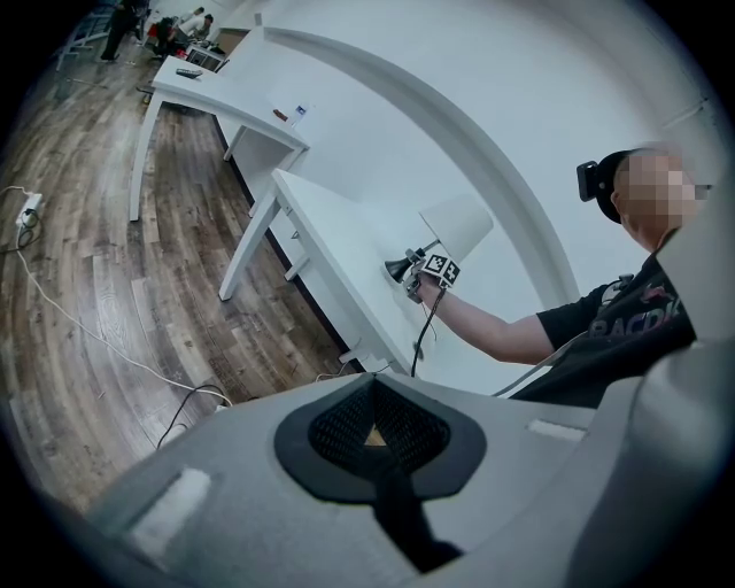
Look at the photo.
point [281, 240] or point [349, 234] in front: point [349, 234]
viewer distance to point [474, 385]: 96.2 cm
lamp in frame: yes
